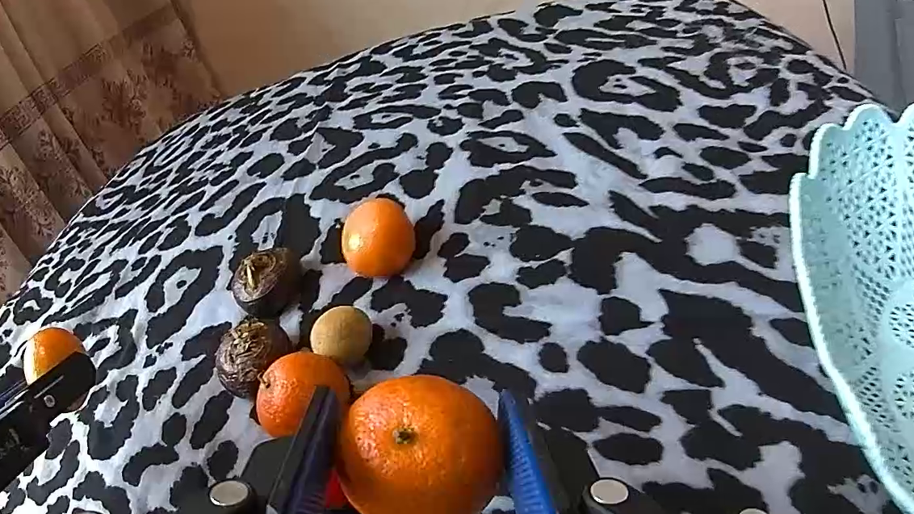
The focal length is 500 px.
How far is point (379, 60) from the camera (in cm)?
45.8
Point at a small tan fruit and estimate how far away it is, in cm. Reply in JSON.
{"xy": [341, 334], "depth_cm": 20.9}
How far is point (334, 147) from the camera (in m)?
0.360
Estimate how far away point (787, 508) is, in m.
0.113
